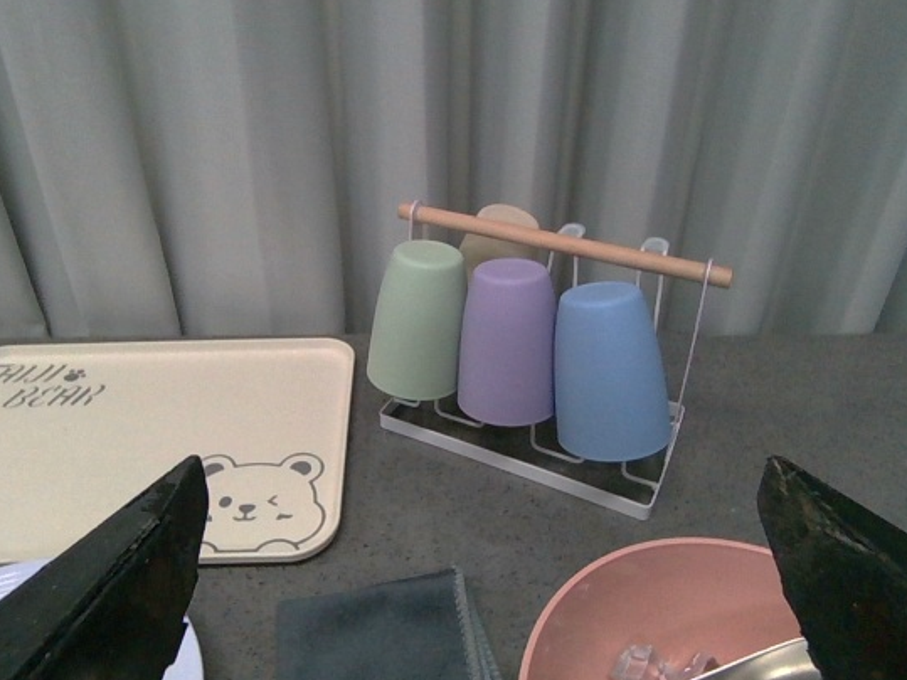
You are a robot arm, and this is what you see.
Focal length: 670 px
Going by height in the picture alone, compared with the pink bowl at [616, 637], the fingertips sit higher.
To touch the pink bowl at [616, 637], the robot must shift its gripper 10 centimetres to the right, 25 centimetres down and 14 centimetres forward.
